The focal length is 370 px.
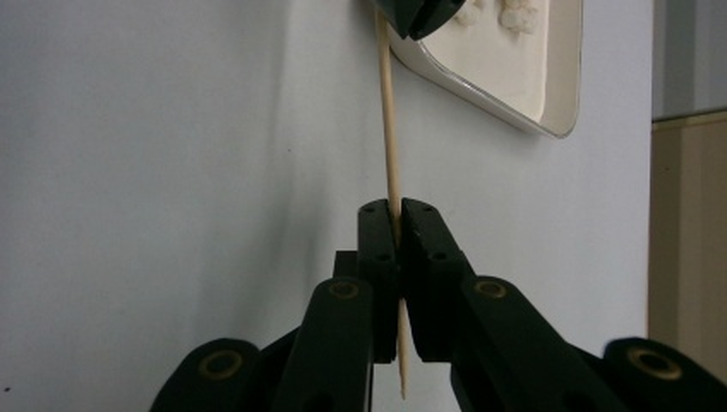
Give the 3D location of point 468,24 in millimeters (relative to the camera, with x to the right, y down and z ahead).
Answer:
(49, -83, 170)

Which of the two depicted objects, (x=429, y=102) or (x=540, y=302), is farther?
(x=540, y=302)

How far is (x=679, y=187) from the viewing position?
1084mm

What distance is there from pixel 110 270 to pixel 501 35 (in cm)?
19.9

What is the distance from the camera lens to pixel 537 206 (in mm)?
221

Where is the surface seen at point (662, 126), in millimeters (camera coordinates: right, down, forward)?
(893, -236, 1102)

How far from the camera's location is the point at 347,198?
5.14 inches

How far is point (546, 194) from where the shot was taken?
0.228 metres

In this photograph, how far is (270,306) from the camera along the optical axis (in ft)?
0.363

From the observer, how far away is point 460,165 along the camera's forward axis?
0.173m

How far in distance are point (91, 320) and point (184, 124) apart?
51mm

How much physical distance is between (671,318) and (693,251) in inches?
7.95

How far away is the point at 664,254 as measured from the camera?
109.6 centimetres

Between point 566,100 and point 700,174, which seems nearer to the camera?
point 566,100

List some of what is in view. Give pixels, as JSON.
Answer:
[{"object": "stick", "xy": [388, 110]}]

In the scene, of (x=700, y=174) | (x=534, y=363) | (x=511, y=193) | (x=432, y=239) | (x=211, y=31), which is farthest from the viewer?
(x=700, y=174)

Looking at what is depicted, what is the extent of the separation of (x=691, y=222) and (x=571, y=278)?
1.124 metres

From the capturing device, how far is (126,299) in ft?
0.287
